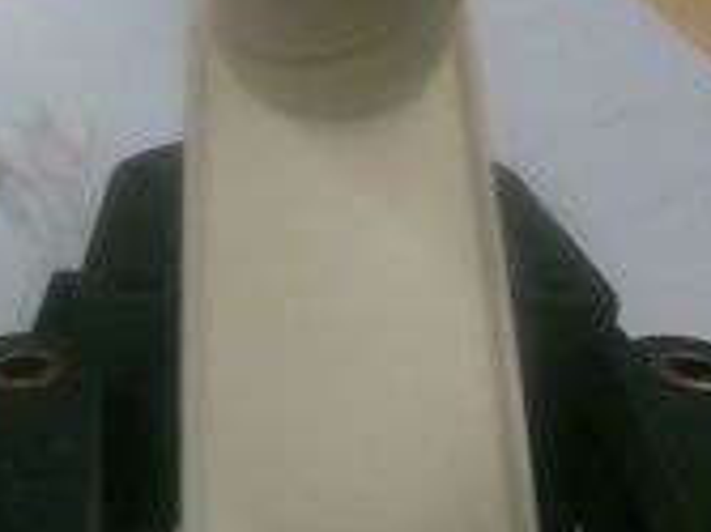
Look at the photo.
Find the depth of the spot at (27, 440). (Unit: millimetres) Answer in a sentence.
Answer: In this image, the depth of the spot at (27, 440) is roughly 63 mm.
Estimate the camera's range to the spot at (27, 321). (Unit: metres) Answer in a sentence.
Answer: The depth of the spot at (27, 321) is 0.204 m.
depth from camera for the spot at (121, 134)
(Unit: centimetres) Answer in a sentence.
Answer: The spot at (121, 134) sits 24.1 cm from the camera.
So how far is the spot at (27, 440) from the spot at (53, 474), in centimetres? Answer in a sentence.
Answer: In the real scene, the spot at (27, 440) and the spot at (53, 474) are separated by 0.4 cm, point to point.
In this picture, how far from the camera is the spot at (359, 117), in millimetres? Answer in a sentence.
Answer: The spot at (359, 117) lies at roughly 92 mm from the camera.
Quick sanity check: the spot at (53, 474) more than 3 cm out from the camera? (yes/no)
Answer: Yes
